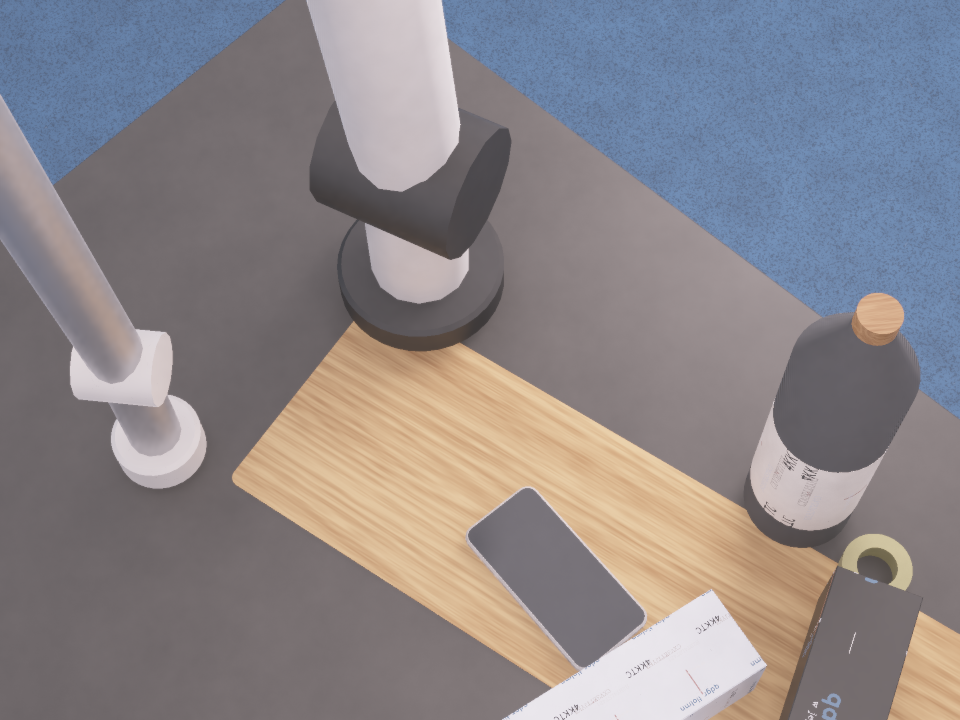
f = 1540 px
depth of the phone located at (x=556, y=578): 1.22 metres.
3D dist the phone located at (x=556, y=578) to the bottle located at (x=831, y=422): 0.29 metres.
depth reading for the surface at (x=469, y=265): 1.32 metres.
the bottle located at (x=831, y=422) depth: 1.03 metres.
